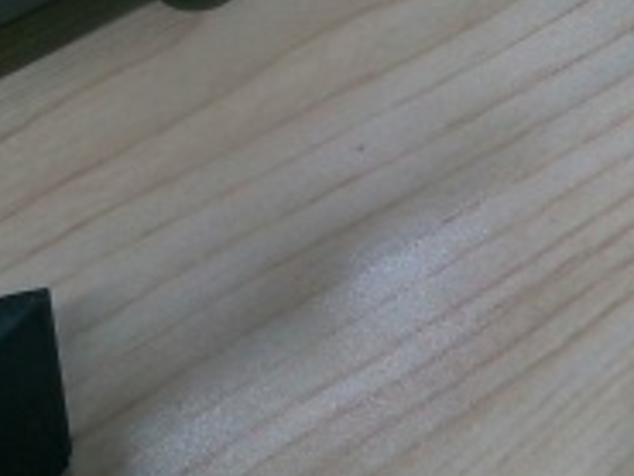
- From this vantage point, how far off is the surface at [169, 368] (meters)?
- 0.071 m
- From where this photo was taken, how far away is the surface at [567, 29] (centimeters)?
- 9.3 cm
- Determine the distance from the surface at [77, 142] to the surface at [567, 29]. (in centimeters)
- 6.0 cm
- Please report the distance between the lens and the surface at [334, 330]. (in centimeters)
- 7.3 cm
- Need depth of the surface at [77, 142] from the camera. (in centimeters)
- 8.5 cm
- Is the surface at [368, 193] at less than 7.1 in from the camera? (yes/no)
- yes
